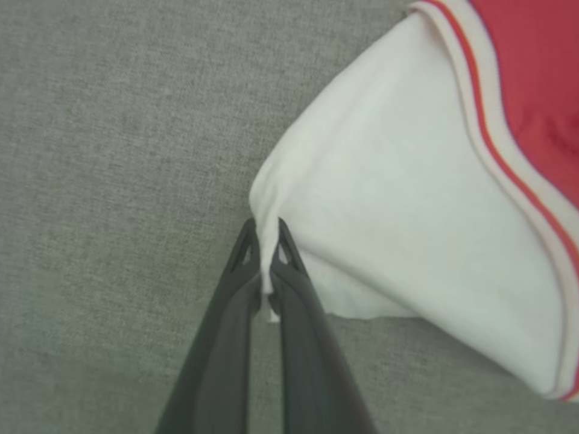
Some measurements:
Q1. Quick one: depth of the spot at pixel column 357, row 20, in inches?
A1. 4.6 in

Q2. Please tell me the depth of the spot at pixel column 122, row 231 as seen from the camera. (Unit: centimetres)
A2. 10.4 cm

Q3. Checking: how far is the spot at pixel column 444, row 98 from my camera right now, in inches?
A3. 4.5 in

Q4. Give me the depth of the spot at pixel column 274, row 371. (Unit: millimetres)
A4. 111 mm

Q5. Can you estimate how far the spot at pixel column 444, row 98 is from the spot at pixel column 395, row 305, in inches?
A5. 3.1 in

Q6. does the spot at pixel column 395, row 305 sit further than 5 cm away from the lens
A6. yes

